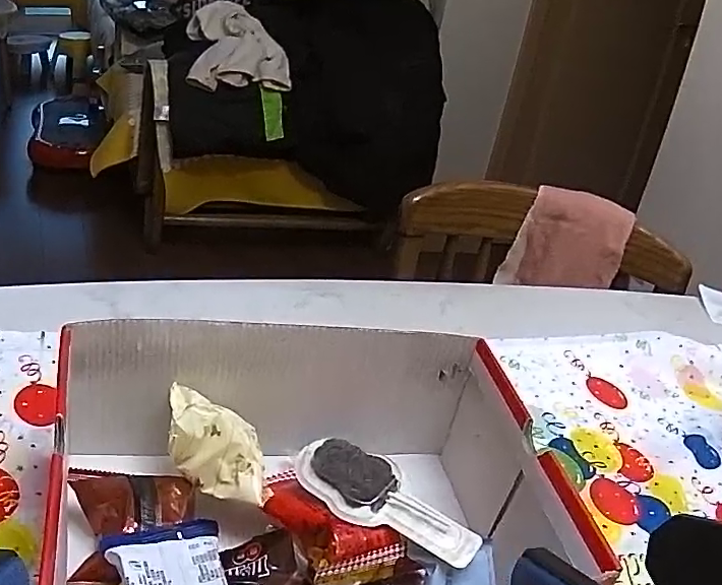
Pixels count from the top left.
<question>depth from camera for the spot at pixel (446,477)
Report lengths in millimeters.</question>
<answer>550 mm</answer>
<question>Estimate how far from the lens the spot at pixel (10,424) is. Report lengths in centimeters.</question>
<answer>49.4 cm</answer>
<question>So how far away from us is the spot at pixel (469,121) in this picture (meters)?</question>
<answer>2.474 m</answer>
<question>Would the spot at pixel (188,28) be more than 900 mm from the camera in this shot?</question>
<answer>yes</answer>
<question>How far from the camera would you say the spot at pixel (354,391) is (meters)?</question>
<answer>0.520 m</answer>
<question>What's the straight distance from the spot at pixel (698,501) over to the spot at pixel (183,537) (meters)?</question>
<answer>0.438 m</answer>
